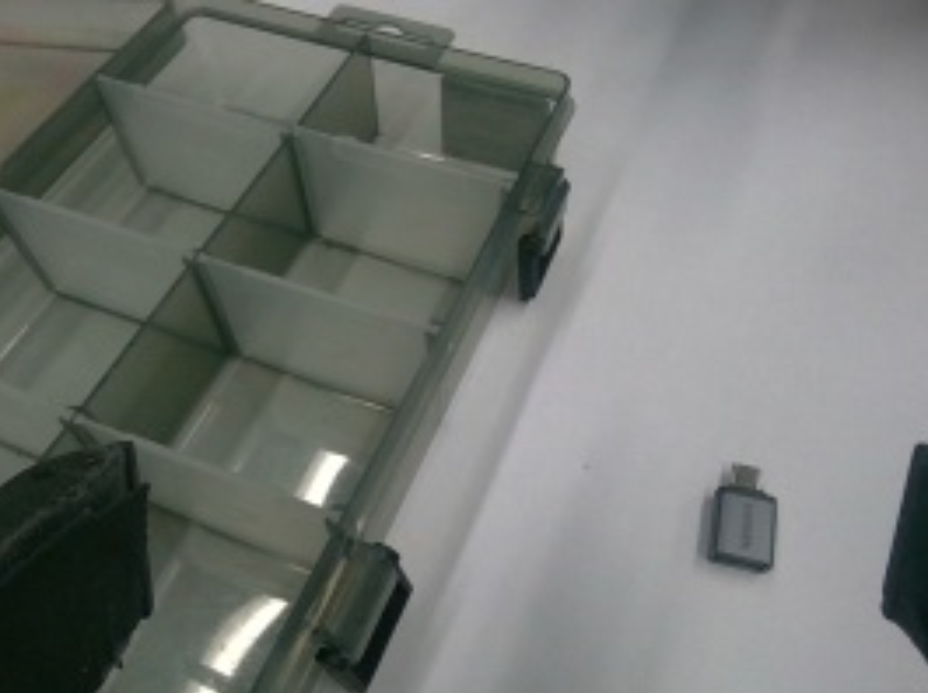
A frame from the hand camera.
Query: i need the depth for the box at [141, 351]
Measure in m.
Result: 0.174 m
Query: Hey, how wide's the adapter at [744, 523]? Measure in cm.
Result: 1.5 cm
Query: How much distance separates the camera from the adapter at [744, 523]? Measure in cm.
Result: 18.3 cm
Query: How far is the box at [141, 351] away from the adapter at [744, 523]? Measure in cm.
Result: 14.8 cm
